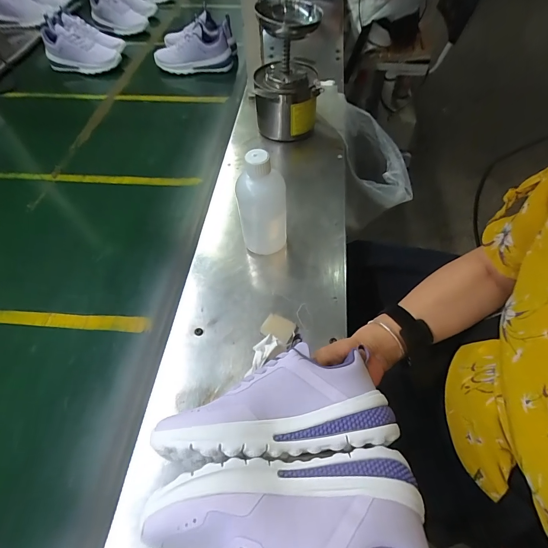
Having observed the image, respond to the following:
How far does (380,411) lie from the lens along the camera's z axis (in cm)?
30.2

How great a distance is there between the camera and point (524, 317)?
28.1 cm

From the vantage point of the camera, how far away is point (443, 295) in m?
0.409

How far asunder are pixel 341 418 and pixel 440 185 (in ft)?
6.474

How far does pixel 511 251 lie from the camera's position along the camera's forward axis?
346mm

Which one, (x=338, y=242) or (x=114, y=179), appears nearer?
(x=338, y=242)

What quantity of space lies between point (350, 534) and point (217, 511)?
0.325 feet

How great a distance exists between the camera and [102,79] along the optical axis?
3.477ft

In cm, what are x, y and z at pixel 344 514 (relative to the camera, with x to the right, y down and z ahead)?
(5.4, 18.4, 24.5)

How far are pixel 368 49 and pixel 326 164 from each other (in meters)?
1.296

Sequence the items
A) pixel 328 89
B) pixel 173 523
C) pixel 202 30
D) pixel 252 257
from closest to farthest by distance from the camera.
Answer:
pixel 173 523 < pixel 252 257 < pixel 328 89 < pixel 202 30

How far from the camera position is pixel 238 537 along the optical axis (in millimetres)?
233

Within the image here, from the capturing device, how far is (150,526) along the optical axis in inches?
9.57

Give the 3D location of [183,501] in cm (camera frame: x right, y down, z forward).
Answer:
(-6.9, 17.3, 24.6)

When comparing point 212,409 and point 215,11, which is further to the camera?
point 215,11

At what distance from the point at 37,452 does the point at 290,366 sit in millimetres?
378

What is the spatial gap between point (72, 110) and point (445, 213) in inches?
75.25

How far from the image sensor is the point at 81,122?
1.045 meters

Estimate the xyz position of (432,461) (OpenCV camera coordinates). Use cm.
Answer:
(19.5, 23.0, 39.2)

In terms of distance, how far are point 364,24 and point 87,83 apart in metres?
1.299

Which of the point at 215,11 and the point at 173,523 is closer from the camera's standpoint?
the point at 173,523

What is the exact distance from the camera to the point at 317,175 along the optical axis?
0.747m

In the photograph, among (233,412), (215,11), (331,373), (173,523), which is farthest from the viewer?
(215,11)
